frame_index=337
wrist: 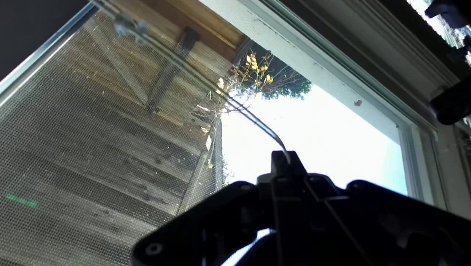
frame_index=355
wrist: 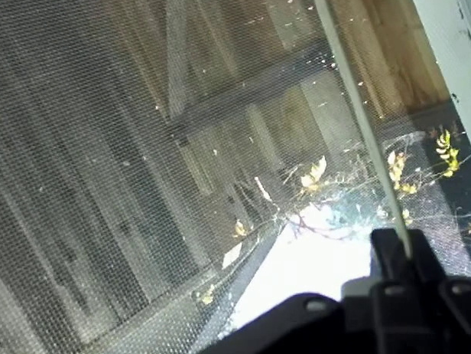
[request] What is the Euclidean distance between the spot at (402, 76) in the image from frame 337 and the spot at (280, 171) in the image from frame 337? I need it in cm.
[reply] 42.7 cm.
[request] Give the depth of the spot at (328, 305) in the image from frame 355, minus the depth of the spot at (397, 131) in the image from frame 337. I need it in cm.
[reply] -41.5 cm.
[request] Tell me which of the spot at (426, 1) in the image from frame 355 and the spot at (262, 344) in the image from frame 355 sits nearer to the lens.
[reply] The spot at (262, 344) in the image from frame 355.
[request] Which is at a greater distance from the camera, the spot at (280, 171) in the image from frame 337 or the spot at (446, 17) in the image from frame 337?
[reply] The spot at (446, 17) in the image from frame 337.
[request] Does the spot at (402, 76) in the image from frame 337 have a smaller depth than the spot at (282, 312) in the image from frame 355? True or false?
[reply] False.
